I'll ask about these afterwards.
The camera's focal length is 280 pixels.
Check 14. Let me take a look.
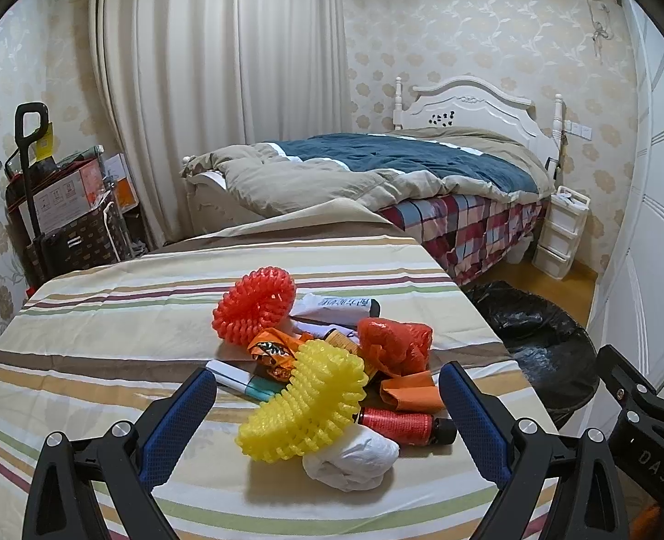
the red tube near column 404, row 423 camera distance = 16.4 centimeters
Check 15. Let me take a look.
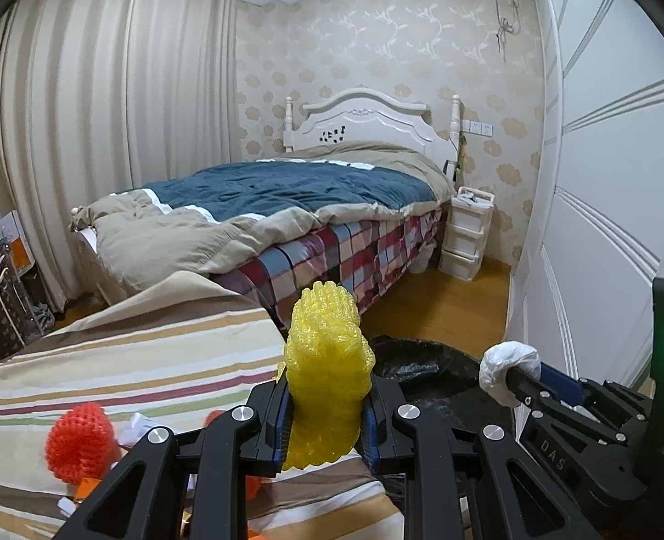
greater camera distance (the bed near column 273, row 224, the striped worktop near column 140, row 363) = The bed
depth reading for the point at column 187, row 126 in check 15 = 181.9 centimeters
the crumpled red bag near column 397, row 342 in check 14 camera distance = 19.0 centimeters
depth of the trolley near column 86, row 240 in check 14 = 79.1 centimeters
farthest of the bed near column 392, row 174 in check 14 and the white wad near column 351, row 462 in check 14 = The bed
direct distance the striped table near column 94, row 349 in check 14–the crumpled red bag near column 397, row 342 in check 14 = 33.6 centimeters
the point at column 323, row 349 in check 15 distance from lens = 8.6 centimeters
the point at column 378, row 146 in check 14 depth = 141.0 centimeters
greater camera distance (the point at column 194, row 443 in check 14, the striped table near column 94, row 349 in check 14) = The striped table near column 94, row 349 in check 14
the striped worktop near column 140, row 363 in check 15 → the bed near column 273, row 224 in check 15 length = 39.2 centimeters
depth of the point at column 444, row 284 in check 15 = 173.8 centimeters
